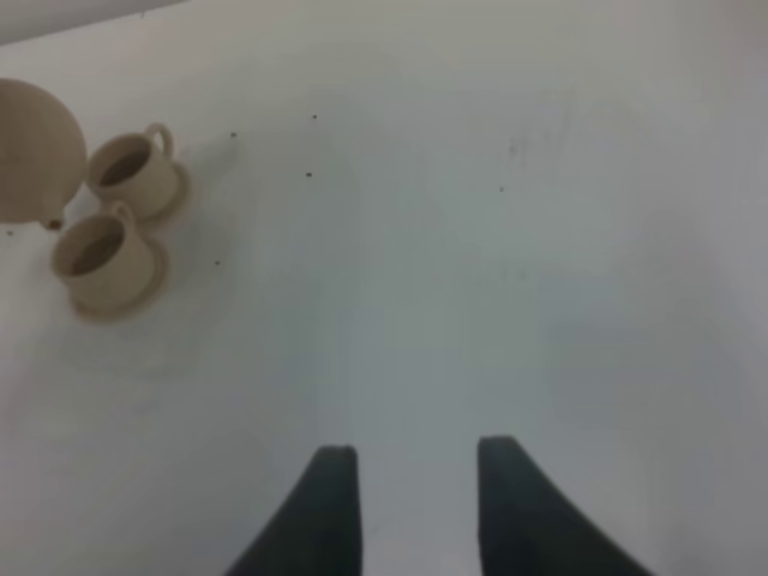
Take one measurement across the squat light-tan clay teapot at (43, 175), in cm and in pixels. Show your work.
Physical span ≈ 8.5 cm
Endpoints: (43, 90), (43, 225)
Span in the image = 225 - 90 = 135 px
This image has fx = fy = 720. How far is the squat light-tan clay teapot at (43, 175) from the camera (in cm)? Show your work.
Depth = focal length × physical span / span in the image = 720 × 8.5 / 135 = 45.3 cm
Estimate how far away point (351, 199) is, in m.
0.520
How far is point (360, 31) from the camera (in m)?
0.640
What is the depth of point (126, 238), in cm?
47.9
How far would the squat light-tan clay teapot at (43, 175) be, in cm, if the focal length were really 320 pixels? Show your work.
Depth = focal length × physical span / span in the image = 320 × 8.5 / 135 = 20.1 cm
